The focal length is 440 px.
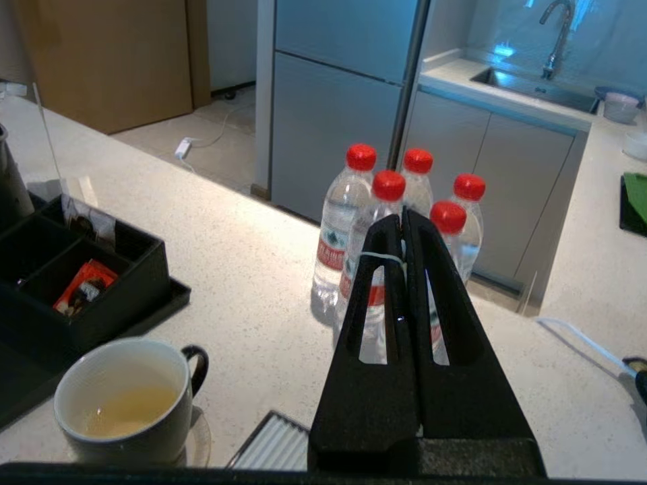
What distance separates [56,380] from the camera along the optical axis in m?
0.434

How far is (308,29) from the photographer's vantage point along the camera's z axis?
164.8 cm

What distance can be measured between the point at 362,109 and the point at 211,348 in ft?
4.373

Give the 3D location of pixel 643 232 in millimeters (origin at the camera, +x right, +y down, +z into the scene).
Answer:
(598, -18, 750)

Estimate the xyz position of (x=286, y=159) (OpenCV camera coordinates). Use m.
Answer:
(-0.160, -0.372, 1.965)

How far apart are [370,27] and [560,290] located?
122.8cm

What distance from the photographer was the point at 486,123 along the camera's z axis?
4.741 ft

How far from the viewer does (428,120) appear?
1559 millimetres

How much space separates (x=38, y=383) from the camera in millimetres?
440

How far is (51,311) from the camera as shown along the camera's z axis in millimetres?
434

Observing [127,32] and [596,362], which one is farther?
[127,32]

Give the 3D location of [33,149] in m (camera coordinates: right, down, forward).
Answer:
(-0.524, -0.170, 0.836)

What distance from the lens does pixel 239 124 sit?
3.002 meters

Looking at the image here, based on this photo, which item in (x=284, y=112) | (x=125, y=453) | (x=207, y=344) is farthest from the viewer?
(x=284, y=112)

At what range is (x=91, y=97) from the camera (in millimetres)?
2623

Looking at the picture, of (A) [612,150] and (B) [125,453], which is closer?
(B) [125,453]

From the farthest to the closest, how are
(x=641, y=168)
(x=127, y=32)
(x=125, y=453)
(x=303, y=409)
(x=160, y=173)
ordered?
(x=127, y=32) > (x=641, y=168) > (x=160, y=173) > (x=303, y=409) > (x=125, y=453)

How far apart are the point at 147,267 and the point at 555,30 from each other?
5.778 ft

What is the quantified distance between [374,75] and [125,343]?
141.3 centimetres

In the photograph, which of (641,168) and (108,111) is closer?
(641,168)

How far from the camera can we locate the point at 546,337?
0.530 m

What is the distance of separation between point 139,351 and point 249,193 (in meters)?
1.976

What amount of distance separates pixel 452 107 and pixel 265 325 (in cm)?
124.1
